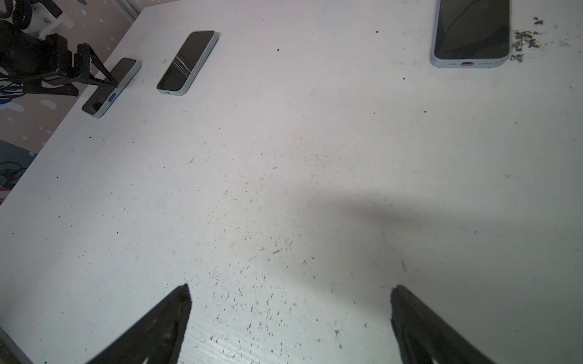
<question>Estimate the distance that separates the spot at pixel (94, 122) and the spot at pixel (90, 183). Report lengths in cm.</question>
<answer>Around 15.6 centimeters.</answer>
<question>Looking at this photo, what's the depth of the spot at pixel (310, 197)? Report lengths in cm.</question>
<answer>Around 23.3 centimeters.</answer>
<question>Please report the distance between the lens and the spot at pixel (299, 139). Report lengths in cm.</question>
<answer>Around 26.8 centimeters.</answer>
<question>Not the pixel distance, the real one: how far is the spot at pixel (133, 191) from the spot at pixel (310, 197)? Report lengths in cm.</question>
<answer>Around 28.1 centimeters.</answer>
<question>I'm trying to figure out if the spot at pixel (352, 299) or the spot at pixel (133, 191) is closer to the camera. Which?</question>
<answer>The spot at pixel (352, 299).</answer>
